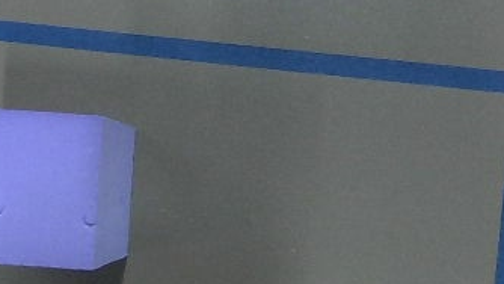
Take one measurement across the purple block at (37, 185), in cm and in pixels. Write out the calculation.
True size ≈ 6.1 cm
Endpoints: (32, 267), (42, 111)
Apparent size = √((42 − 32)² + (267 − 111)²) = 156 px
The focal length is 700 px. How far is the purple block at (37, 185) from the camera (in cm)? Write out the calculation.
Distance = focal length × true size ÷ apparent size = 700 × 6.1 ÷ 156 = 27.4 cm
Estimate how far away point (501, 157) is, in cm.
32.3
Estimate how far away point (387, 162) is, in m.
0.326
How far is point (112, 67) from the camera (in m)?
0.334
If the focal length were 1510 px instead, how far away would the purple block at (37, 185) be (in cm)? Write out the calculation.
Distance = focal length × true size ÷ apparent size = 1510 × 6.1 ÷ 156 = 59.0 cm
